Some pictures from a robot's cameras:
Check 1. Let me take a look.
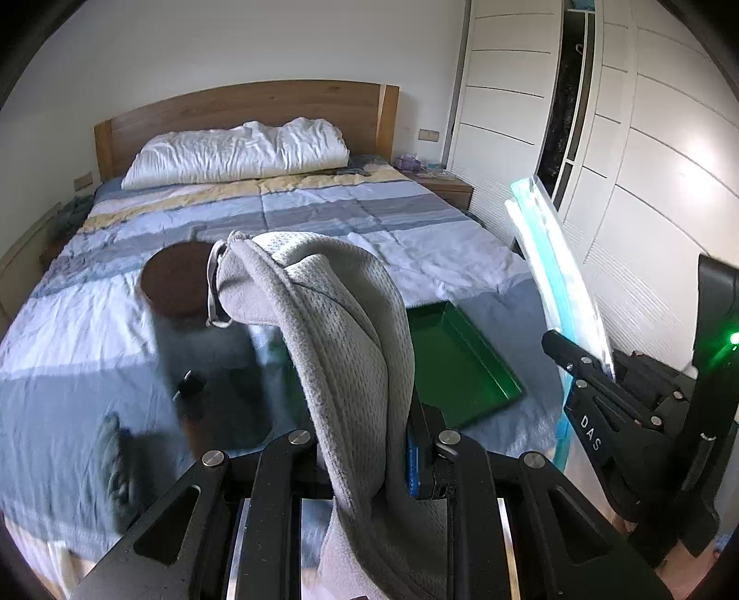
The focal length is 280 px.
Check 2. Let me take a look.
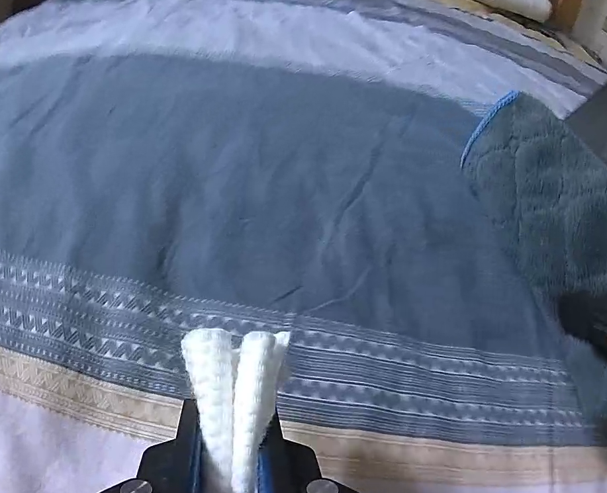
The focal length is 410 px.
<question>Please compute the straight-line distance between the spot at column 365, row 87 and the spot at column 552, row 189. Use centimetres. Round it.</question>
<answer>24 cm</answer>
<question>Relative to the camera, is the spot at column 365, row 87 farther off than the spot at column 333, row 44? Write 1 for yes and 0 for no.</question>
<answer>0</answer>
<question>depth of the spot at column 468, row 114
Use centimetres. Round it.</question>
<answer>40 cm</answer>
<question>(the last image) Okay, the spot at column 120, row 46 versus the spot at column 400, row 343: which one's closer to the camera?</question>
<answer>the spot at column 400, row 343</answer>
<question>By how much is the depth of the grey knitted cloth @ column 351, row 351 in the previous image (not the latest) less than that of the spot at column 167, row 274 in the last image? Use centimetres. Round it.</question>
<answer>11 cm</answer>
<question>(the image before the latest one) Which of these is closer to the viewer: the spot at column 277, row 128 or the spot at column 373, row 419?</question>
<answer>the spot at column 373, row 419</answer>
